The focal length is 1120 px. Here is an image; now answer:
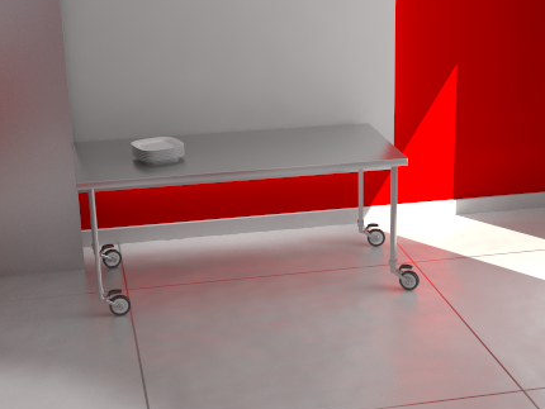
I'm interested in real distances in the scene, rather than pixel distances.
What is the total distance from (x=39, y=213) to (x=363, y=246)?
1729 millimetres

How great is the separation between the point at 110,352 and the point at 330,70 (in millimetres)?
1948

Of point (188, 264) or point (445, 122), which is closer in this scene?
point (188, 264)

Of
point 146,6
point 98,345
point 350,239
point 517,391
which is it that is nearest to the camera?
point 517,391

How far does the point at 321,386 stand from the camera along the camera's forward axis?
15.1 feet

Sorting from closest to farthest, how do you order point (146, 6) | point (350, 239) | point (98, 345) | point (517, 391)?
1. point (517, 391)
2. point (98, 345)
3. point (146, 6)
4. point (350, 239)

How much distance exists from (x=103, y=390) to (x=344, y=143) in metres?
1.79

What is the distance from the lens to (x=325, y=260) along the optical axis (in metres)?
5.99

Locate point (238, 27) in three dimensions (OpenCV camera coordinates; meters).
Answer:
(-0.17, -0.90, 5.78)

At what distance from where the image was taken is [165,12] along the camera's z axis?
5692 millimetres

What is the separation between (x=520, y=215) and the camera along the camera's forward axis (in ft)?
21.6

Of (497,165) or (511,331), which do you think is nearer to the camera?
(511,331)

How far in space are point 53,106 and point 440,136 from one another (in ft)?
7.27

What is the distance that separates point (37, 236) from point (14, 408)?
1.49m

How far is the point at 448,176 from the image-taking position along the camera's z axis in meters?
6.58

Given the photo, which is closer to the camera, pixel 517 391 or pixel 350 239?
pixel 517 391

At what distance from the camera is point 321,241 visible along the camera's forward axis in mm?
6268

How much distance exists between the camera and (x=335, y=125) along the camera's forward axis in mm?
5968

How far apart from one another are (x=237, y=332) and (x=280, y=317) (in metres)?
0.25

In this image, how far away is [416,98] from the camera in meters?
6.40

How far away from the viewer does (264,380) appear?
4.68 m

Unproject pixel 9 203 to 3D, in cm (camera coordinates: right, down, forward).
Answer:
(-132, 0, 577)

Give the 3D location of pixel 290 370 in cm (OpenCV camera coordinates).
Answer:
(8, 71, 476)
